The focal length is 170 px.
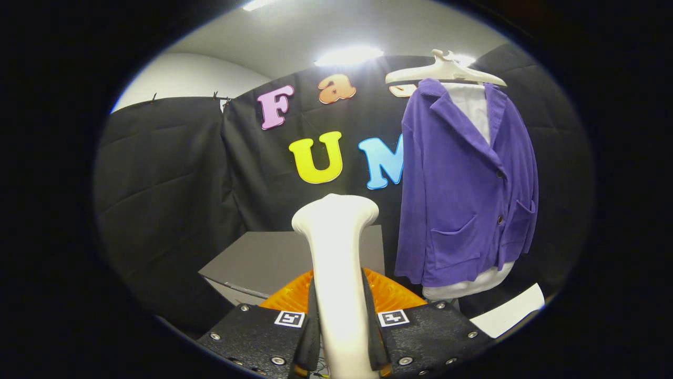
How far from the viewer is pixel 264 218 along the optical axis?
103.5 cm

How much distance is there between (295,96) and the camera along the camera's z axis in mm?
876

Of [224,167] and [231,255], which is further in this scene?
[224,167]

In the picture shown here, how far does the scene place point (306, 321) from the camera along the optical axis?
61 mm

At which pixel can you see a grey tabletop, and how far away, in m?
(263, 258), 0.413 m

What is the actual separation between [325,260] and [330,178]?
87.6cm

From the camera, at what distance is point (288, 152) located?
0.961 m

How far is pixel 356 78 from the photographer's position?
803mm

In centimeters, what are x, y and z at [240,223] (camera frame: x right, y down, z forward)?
(-65.0, 20.0, 97.2)

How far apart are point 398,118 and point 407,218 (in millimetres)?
691

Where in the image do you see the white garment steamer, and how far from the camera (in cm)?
(336, 247), 12.5 cm

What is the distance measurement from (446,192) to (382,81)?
87.8 centimetres

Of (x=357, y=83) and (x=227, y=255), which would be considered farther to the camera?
(x=357, y=83)

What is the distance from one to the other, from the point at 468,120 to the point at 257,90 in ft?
4.018

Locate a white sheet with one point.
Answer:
[507, 313]

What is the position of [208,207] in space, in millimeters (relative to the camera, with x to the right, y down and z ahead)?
(-771, 71, 793)

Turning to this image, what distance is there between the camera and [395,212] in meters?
0.909

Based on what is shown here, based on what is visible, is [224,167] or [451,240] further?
[224,167]

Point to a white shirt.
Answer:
(476, 113)

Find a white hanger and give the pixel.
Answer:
(444, 71)

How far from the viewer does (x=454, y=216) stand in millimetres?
332

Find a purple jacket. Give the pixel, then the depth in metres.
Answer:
[462,184], 0.313 metres

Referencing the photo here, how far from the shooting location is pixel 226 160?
91.2 cm
